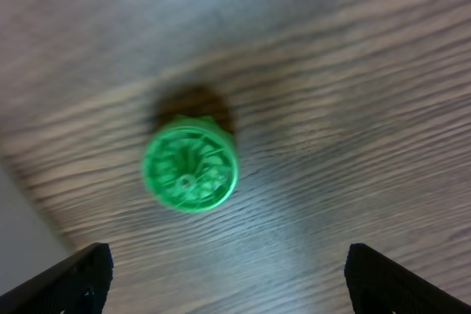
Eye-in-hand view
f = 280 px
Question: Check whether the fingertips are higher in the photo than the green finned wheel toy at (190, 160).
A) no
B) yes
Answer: A)

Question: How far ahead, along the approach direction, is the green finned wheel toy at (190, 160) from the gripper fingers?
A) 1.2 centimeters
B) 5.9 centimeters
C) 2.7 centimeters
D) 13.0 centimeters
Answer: B)

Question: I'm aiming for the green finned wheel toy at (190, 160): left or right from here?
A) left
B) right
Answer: A)

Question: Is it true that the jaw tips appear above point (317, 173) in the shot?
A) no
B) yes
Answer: A)

